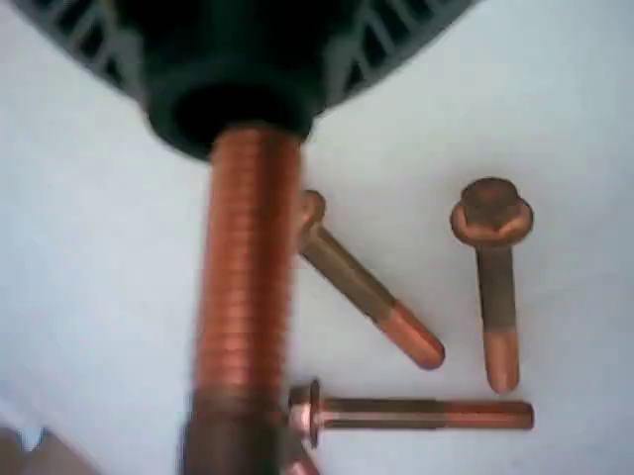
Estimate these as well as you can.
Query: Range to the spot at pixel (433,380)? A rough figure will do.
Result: 0.22 meters
